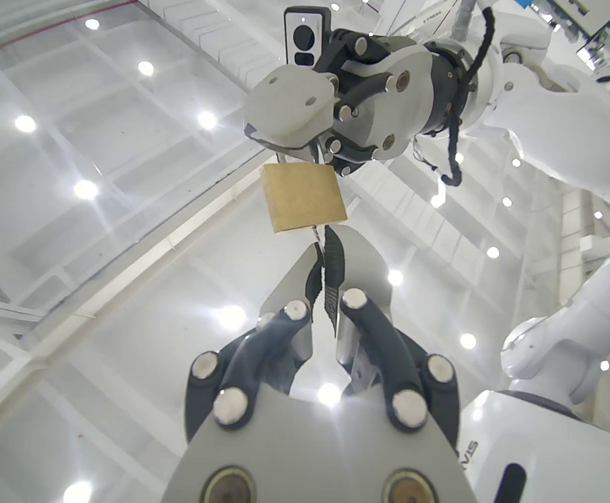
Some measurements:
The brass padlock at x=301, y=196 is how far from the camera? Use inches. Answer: approximately 5.4 in
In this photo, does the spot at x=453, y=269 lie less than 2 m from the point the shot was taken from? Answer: no
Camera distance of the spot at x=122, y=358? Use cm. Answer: approximately 246.1 cm
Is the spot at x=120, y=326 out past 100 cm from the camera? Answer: yes
